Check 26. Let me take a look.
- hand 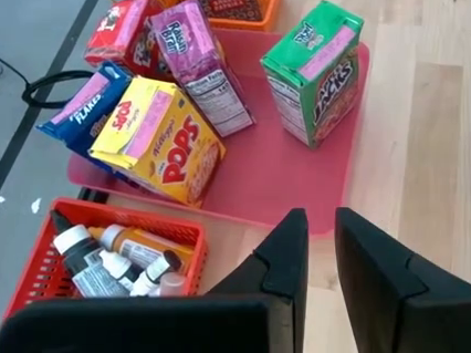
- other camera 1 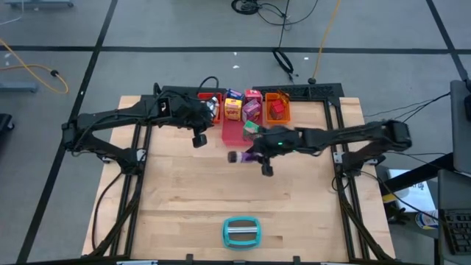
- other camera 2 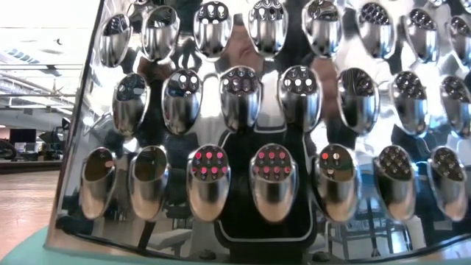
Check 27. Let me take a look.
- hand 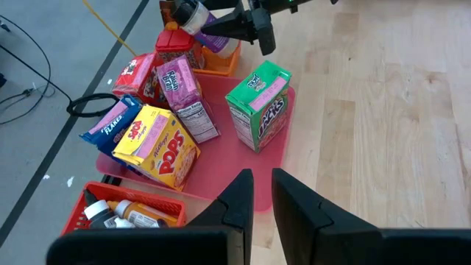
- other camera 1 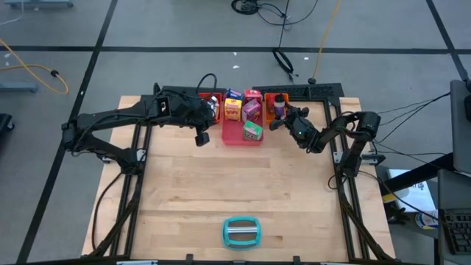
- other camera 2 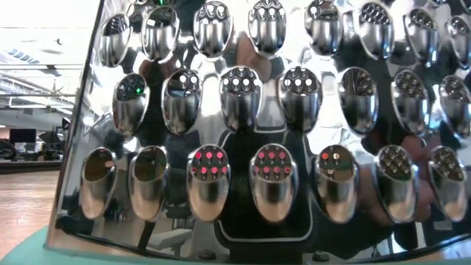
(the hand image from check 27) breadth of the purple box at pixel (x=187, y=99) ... 0.040 m
